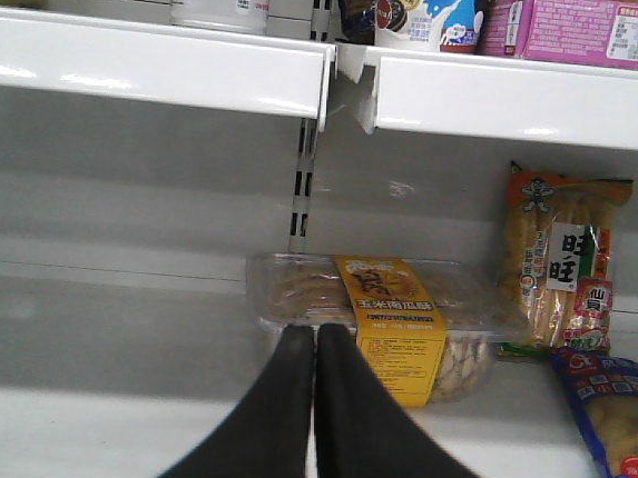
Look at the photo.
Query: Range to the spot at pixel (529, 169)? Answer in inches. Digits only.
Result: 24.8
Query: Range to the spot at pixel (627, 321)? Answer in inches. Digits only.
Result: 27.7
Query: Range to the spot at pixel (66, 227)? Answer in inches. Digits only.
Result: 25.0
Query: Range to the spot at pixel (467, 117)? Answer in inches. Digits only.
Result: 9.0
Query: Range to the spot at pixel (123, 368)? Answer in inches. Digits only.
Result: 20.2
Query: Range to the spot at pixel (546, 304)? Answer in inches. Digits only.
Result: 23.6
